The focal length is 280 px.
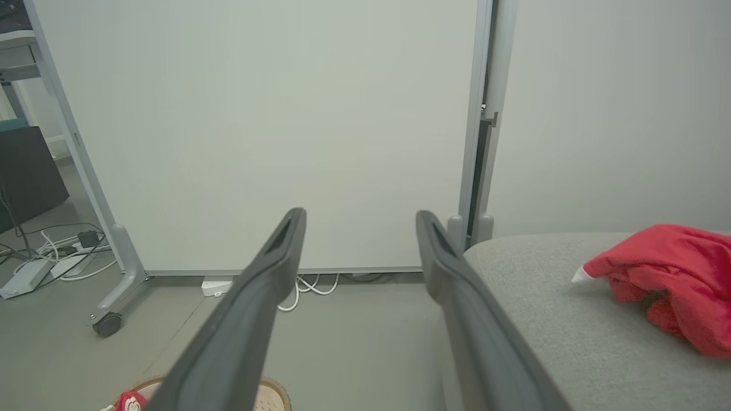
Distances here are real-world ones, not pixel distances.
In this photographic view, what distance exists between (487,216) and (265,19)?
27.22 inches

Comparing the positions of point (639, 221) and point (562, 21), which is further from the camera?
point (639, 221)

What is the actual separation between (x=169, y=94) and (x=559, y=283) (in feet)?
2.707

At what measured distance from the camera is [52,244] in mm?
1091

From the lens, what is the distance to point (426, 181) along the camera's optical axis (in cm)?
70.3

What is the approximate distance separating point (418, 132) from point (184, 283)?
0.882m

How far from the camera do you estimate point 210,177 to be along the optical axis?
28.32 inches

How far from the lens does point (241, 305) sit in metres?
0.068

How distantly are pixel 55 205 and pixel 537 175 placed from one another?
2415mm

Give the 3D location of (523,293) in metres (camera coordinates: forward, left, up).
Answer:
(0.327, -0.191, -0.107)

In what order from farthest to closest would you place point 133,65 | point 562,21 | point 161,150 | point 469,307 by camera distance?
point 161,150 → point 133,65 → point 562,21 → point 469,307

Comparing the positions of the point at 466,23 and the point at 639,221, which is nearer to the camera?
the point at 466,23

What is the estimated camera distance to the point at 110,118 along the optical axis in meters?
0.663

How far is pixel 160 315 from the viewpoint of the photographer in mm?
791

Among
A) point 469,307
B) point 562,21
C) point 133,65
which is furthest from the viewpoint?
point 133,65

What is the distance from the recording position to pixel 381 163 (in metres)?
0.687

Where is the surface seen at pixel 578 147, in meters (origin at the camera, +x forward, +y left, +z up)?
(0.649, -0.514, 0.134)

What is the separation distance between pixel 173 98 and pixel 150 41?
12.2 cm

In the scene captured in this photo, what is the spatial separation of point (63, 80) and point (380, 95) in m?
0.757

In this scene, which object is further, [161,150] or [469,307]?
[161,150]

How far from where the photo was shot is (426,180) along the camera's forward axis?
0.702 meters

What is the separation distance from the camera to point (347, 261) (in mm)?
816

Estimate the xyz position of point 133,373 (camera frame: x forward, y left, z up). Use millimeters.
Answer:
(628, 539, -400)
